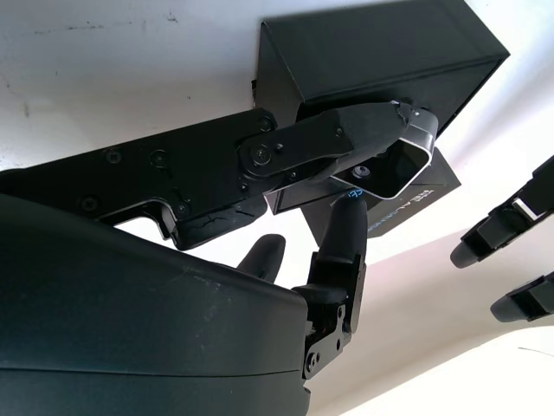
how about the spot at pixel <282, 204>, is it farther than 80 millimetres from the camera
yes
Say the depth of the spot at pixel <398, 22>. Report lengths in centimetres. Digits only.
12.1
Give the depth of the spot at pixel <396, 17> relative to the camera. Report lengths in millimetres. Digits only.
122
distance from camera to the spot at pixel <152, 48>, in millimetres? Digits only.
110
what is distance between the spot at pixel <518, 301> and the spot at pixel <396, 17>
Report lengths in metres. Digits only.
0.207
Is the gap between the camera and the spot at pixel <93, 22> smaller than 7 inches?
yes
